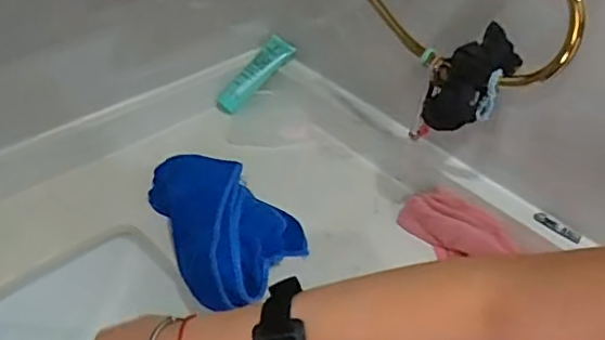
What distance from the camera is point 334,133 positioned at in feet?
2.549

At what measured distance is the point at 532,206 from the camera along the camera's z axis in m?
0.646

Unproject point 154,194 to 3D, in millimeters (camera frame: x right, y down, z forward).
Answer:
(-159, 26, 660)

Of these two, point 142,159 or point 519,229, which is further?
point 142,159

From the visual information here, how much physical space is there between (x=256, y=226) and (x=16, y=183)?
0.838 ft

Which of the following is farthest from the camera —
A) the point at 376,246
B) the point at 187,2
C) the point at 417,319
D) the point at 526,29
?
the point at 187,2

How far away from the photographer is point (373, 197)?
71.5 centimetres

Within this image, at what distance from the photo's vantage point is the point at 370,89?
0.774 metres

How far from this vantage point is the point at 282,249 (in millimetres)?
621

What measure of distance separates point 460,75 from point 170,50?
1.416 feet

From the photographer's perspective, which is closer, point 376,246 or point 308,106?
point 376,246

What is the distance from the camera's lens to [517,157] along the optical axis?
0.636m

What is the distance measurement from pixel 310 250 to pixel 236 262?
0.099 m

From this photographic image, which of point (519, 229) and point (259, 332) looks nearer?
point (259, 332)

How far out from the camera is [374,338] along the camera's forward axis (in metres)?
0.392

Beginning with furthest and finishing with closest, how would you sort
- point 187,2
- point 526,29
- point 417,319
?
point 187,2
point 526,29
point 417,319

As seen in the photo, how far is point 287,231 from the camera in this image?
64.5cm

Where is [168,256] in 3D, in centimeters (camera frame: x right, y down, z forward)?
(-14.0, 9.0, 64.2)

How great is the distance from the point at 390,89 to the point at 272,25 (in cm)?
17.6

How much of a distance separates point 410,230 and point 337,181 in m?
0.113

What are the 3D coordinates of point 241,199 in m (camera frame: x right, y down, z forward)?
(-0.063, 0.031, 0.633)

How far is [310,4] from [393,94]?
148 millimetres

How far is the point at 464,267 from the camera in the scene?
378 mm
